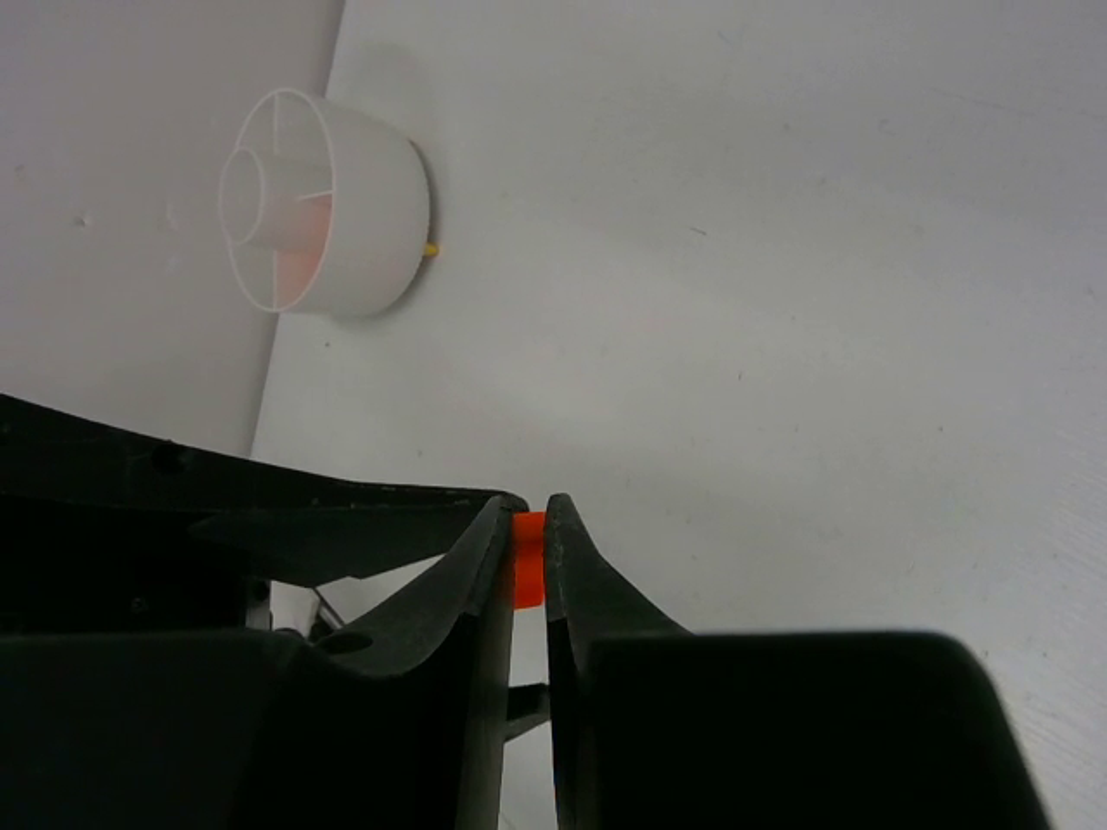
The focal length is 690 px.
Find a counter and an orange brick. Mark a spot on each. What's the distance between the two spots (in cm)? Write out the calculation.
Counter: pixel (777, 260), depth ≈ 33.5 cm
Orange brick: pixel (524, 580), depth ≈ 13.5 cm
Gap across the image ≈ 15.9 cm
Depth gap = 33.5 − 13.5 = 20.0 cm
Straight-line distance = √(gap across the image² + depth gap²) = √(15.9² + 20.0²) = 25.6 cm
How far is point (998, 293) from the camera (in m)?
0.276
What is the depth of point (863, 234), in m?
0.309
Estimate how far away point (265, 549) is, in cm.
15.9
